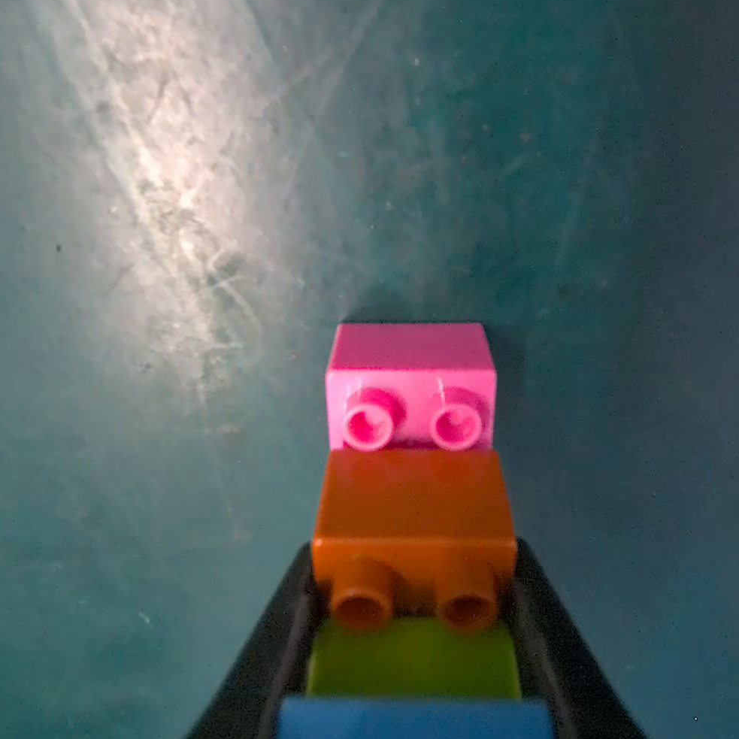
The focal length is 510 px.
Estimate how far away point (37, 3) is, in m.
0.087
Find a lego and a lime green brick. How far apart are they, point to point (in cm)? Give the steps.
Lego: pixel (410, 374), depth ≈ 9.0 cm
Lime green brick: pixel (415, 659), depth ≈ 7.3 cm
Difference across the image ≈ 3.7 cm
Depth difference = 9.0 − 7.3 = 1.7 cm
Distance = √(difference across the image² + depth difference²) = √(3.7² + 1.7²) = 4.1 cm
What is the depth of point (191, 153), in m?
0.097
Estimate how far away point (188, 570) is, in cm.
13.5
